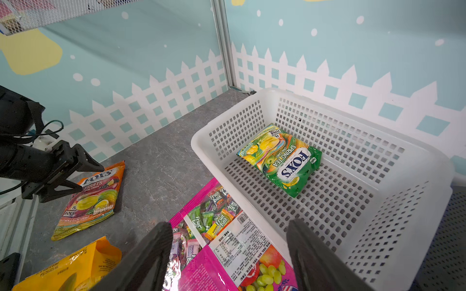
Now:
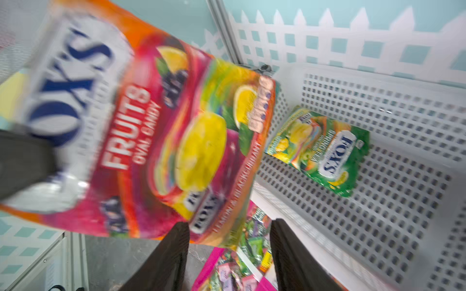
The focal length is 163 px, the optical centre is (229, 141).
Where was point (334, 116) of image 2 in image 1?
[298, 136]
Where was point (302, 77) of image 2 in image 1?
[277, 100]
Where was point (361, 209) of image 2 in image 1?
[304, 209]
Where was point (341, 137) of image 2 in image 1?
[300, 152]
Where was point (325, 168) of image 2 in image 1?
[283, 173]
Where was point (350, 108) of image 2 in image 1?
[309, 131]
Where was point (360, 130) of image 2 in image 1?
[315, 150]
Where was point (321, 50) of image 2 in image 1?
[296, 86]
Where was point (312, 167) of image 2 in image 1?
[272, 170]
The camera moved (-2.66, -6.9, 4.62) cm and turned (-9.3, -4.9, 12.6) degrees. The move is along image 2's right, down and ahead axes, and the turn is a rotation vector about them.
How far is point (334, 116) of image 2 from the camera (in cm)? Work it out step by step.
Same point in image 1: (298, 136)
Lens distortion: small
Corrected for the turn = (298, 136) rotated by (9.3, 4.9, -12.6) degrees = (311, 91)
Parallax in y = 91 - 116 = -25 px
Pixels from centre = 91 - 141 = -50 px
Depth = (focal length * move down - pixels from centre * move ahead) / parallax = (163 * (-6.9) - (-50) * 4.62) / (-25) = (-1124.7 - (-231)) / (-25) = -893.7 / (-25) = 35.7 cm
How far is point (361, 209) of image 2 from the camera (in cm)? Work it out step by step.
Same point in image 1: (304, 209)
Lens distortion: small
Corrected for the turn = (304, 209) rotated by (9.3, 4.9, -12.6) degrees = (328, 163)
Parallax in y = 163 - 209 = -46 px
Pixels from centre = 163 - 141 = 22 px
Depth = (focal length * move down - pixels from centre * move ahead) / parallax = (163 * (-6.9) - 22 * 4.62) / (-46) = (-1124.7 - 101.64) / (-46) = -1226.34 / (-46) = 26.7 cm
